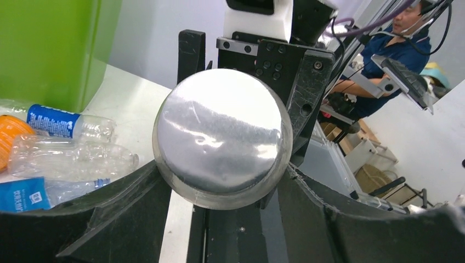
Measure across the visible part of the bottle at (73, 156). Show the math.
Actual size ≈ 7.3 cm
Endpoints: (71, 180), (75, 140)
Apparent size = √((75 - 71)² + (180 - 140)²) = 40 px
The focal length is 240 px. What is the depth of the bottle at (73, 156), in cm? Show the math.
Depth = focal length · actual size / apparent size = 240 · 7.3 / 40 = 43.8 cm
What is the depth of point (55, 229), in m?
0.05
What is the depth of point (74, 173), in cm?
40.2
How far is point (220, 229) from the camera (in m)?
0.48
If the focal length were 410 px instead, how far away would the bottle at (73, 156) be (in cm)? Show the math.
Depth = focal length · actual size / apparent size = 410 · 7.3 / 40 = 74.8 cm
